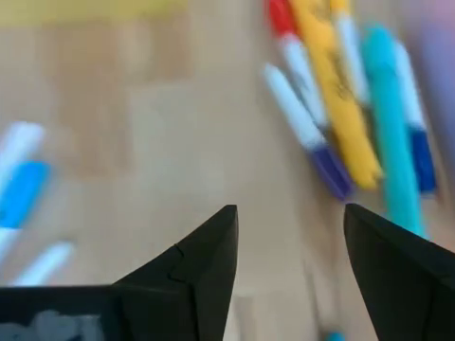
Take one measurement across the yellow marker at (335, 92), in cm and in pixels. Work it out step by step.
Actual size ~ 1.5 cm
Edges: (323, 97), (350, 88)
Size in the image = sqrt((350 - 323)**2 + (97 - 88)**2) = 28 px
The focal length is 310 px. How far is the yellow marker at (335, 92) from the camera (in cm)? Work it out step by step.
Depth = focal length * actual size / size in the image = 310 * 1.5 / 28 = 16.6 cm
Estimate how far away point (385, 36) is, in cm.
17.2
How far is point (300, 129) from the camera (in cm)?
17.3
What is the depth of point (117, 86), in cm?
17.7
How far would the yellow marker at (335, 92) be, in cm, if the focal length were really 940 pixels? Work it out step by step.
Depth = focal length * actual size / size in the image = 940 * 1.5 / 28 = 50.4 cm
